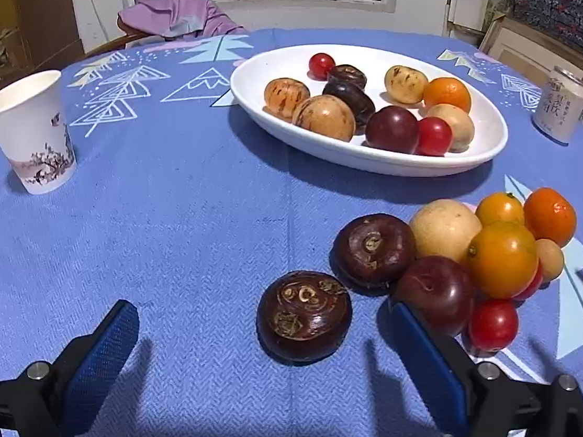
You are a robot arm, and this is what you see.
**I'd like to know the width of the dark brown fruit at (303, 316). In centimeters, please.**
3.9 centimeters.

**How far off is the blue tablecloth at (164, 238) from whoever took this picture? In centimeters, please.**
18.2 centimeters.

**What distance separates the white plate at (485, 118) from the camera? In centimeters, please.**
24.3 centimeters.

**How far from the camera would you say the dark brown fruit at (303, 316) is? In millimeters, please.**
124 millimeters.

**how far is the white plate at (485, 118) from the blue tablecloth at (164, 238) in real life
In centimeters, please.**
29.7 centimeters.

